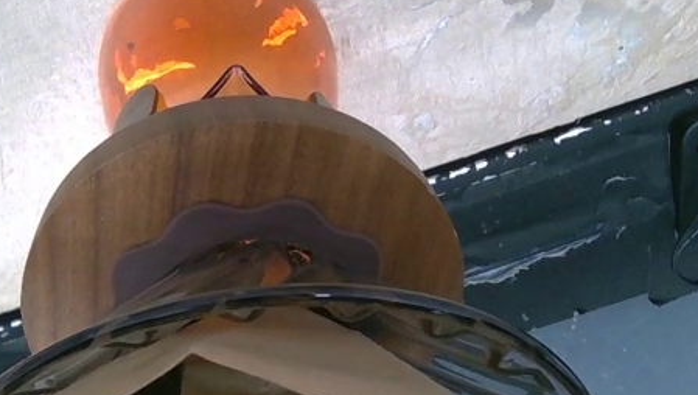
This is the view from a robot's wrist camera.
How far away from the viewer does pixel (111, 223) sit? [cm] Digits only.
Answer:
13.0
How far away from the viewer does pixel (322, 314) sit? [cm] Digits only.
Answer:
10.5
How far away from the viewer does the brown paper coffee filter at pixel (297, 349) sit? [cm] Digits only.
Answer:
9.5
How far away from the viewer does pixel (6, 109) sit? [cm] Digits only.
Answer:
25.4
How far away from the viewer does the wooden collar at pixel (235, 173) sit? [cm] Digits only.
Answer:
12.9
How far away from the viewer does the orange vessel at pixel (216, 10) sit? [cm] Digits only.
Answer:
23.7
